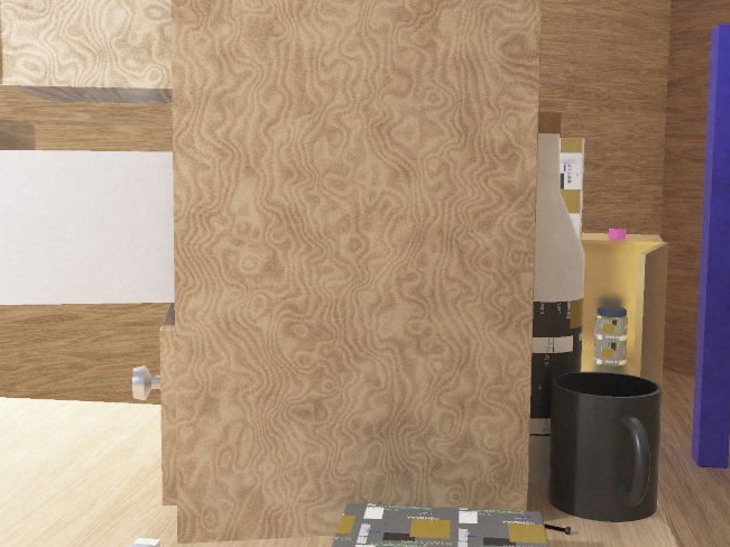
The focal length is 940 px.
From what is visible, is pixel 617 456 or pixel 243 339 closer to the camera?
pixel 243 339

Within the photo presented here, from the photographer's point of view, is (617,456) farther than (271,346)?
Yes

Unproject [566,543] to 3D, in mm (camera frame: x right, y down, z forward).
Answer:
(140, 186, 649)

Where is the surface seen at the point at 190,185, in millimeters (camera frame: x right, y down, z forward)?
(-115, -58, 616)

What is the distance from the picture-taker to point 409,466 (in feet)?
2.174

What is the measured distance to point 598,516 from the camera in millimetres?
688

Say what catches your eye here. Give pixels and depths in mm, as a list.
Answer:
- mug [604, 445]: 680 mm

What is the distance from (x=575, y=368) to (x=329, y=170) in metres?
0.282

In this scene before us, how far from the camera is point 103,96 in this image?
73.7cm

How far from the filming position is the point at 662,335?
2.034 meters

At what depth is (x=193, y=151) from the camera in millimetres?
613

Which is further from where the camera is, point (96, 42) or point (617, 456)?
point (617, 456)

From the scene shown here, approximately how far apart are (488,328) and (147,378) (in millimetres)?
278

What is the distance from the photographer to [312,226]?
2.070 ft

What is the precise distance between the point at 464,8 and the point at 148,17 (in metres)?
0.212

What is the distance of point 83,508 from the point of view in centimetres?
70.8

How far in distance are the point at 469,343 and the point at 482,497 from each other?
0.113 metres

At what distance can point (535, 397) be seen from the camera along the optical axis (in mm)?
757
